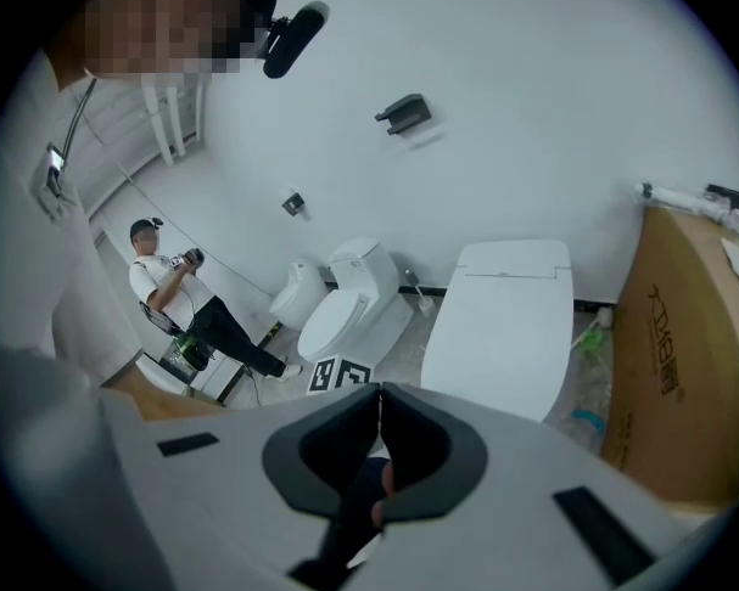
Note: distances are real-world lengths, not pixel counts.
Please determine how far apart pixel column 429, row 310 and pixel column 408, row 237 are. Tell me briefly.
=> The distance is about 0.50 m.
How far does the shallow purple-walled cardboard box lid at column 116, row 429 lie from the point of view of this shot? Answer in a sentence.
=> The camera can't see the shallow purple-walled cardboard box lid from here.
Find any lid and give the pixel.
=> column 504, row 324
